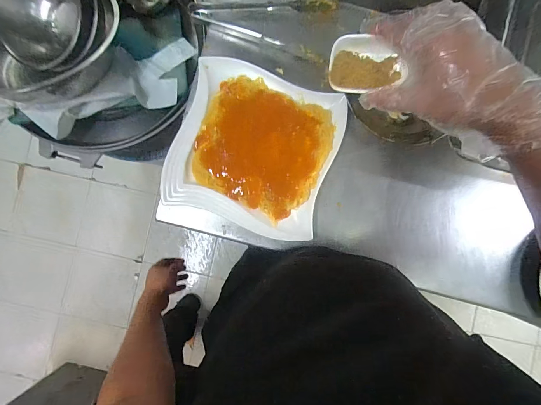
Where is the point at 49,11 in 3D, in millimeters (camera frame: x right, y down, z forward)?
(-434, -378, 601)

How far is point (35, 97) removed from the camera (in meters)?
0.566

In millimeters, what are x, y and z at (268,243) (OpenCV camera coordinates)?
(-3, 70, 529)

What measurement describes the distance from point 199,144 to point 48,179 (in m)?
1.148

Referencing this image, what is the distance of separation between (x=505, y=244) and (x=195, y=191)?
0.530 m

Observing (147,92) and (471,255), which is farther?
(147,92)

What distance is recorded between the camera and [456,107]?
0.282 metres

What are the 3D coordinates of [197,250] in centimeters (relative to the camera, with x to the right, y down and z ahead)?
(-31.2, 20.4, 130.6)

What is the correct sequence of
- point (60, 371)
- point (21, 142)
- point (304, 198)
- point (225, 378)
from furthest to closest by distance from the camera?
point (21, 142)
point (60, 371)
point (304, 198)
point (225, 378)

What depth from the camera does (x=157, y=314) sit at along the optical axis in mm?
544

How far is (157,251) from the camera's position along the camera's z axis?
1.301 metres

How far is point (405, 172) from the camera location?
1.739ft

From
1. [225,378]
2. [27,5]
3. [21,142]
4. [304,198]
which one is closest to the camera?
[225,378]

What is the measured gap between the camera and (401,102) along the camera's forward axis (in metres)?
0.320

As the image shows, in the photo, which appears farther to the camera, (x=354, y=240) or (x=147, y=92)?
(x=147, y=92)

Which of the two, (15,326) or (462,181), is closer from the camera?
(462,181)

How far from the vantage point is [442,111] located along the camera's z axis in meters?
0.294

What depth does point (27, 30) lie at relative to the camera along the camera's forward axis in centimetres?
59.1

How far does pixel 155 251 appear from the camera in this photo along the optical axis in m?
1.297

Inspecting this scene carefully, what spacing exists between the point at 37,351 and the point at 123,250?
1.705 feet

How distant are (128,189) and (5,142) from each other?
1.616 feet

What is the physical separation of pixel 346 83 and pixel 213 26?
304 millimetres

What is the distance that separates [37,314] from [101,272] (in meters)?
0.288
